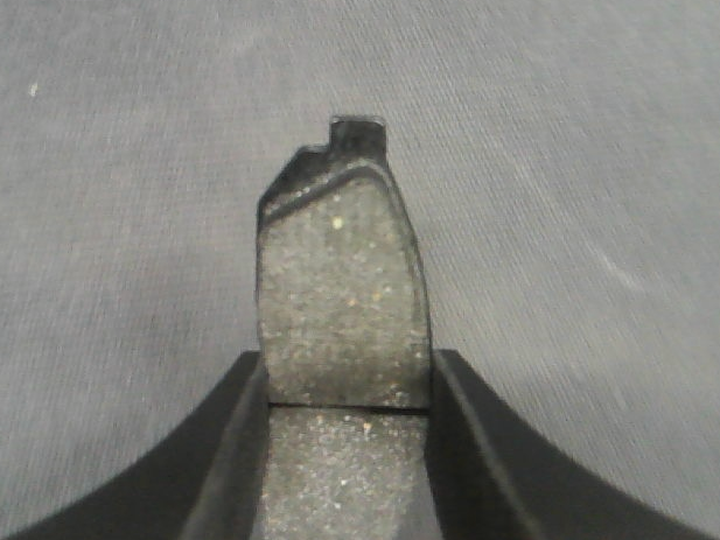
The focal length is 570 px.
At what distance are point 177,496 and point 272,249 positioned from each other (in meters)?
0.052

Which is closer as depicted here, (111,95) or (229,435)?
(229,435)

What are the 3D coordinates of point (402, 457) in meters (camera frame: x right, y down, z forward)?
(0.008, 0.037, 0.117)

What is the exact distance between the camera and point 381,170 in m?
0.110

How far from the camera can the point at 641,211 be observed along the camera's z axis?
18.8cm

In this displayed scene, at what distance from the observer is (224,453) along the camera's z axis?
83 millimetres

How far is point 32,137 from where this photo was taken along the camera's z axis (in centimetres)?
16.3

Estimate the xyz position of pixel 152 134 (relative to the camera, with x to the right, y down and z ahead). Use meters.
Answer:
(-0.061, -0.040, 0.167)

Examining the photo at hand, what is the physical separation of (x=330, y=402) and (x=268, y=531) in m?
0.030

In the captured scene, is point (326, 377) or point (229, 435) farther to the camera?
point (326, 377)

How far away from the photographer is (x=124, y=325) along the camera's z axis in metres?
0.162

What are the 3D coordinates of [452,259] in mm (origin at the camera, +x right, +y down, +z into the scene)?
(28, -3, 178)

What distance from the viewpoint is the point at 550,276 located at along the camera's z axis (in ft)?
0.597

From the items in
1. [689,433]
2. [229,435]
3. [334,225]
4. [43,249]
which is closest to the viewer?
[229,435]

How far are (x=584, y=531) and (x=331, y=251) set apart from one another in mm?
64

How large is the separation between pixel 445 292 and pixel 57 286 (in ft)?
0.366

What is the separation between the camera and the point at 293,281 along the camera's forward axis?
0.111 m

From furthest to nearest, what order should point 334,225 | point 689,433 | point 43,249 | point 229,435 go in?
point 689,433, point 43,249, point 334,225, point 229,435

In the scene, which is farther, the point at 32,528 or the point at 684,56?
the point at 684,56

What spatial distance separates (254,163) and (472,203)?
6.8cm

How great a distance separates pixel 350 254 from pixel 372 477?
0.148ft

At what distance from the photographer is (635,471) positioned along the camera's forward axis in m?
0.182

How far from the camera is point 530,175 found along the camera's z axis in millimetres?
183
